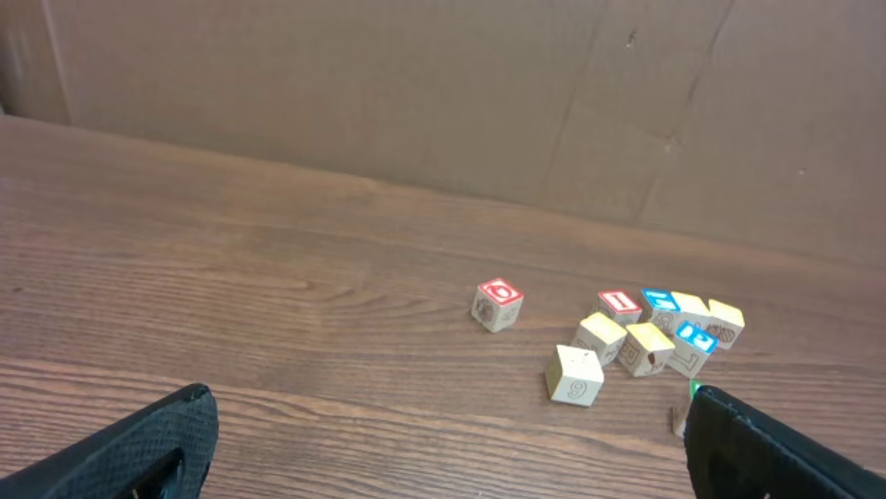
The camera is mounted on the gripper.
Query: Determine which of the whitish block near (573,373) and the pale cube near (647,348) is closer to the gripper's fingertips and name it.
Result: The whitish block
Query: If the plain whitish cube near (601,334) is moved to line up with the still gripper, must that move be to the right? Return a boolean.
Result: False
